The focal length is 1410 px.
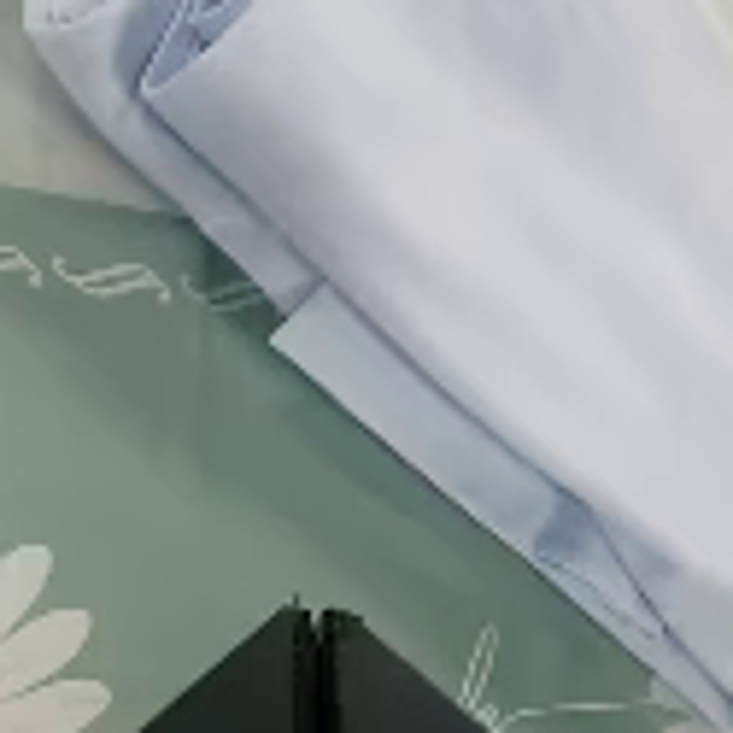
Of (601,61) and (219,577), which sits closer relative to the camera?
(219,577)

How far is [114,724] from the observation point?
34.3 centimetres

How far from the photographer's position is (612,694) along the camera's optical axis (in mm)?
447

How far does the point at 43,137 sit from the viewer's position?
34.4 centimetres

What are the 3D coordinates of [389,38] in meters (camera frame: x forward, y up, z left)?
(0.407, 0.093, -0.007)

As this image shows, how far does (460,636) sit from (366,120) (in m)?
0.152

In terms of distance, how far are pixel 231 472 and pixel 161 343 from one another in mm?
39

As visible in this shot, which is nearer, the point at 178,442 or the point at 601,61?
the point at 178,442

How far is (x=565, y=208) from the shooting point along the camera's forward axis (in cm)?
44.6

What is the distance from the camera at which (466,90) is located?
0.423 meters

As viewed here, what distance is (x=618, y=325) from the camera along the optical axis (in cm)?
45.0

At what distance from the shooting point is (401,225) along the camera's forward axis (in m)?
0.407

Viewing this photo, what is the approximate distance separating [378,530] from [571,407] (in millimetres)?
76

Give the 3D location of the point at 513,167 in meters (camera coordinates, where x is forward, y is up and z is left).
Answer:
(0.433, 0.061, -0.045)

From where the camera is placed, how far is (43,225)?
343mm

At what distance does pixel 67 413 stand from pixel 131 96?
8.2 cm

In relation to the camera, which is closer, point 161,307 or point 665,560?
point 161,307

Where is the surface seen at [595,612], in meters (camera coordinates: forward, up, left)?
(0.445, -0.078, -0.073)

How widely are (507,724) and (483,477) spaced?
0.245 ft

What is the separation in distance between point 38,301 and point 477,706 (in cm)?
17.7

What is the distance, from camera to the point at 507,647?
42.2 cm
